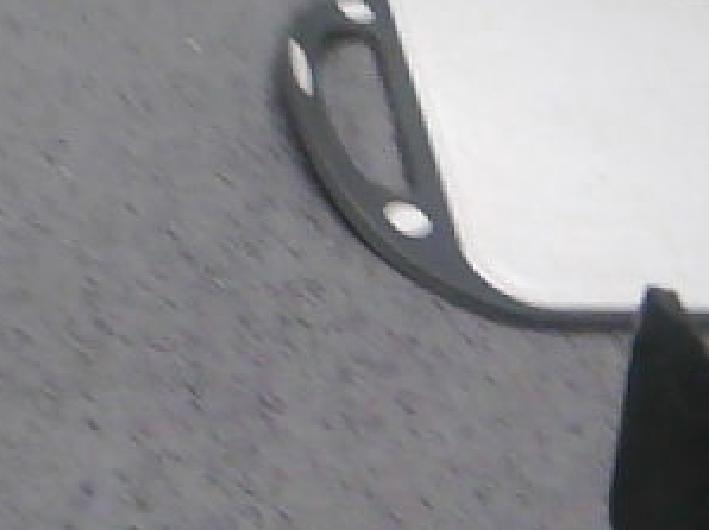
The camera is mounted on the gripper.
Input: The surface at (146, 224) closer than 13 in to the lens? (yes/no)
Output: No
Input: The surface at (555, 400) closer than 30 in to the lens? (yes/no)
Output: Yes
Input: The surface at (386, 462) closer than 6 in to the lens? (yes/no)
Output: No
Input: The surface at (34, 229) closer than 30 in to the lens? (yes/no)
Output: Yes
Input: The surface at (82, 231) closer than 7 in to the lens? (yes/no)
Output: No
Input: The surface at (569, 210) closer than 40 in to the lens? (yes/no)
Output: Yes
